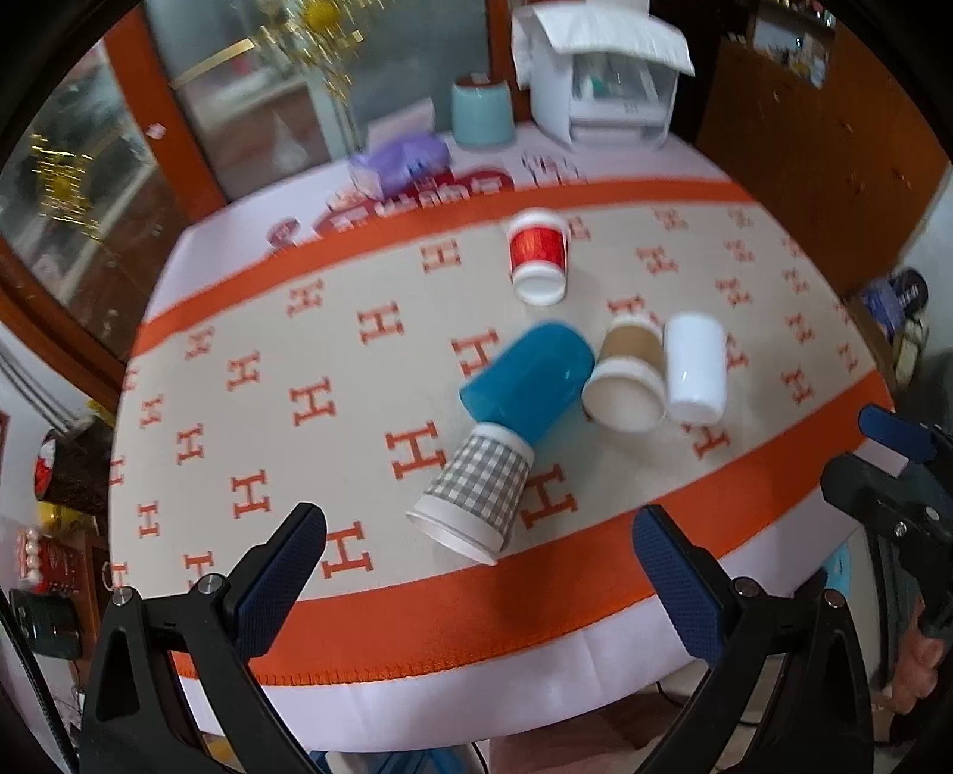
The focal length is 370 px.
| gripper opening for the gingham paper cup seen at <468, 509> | 5.6 centimetres |
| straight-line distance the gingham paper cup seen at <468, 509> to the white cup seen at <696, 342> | 23.8 centimetres |
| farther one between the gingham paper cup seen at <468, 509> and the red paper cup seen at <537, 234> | the red paper cup |
